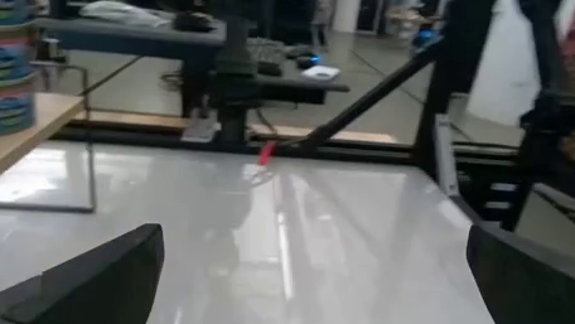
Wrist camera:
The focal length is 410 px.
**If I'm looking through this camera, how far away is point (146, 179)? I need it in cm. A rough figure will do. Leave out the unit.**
59

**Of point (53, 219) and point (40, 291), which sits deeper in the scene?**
point (53, 219)

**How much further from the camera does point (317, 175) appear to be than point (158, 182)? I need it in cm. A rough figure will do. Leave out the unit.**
9

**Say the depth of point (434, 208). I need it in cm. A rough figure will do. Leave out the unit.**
63

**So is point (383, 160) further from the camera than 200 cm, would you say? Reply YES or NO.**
NO

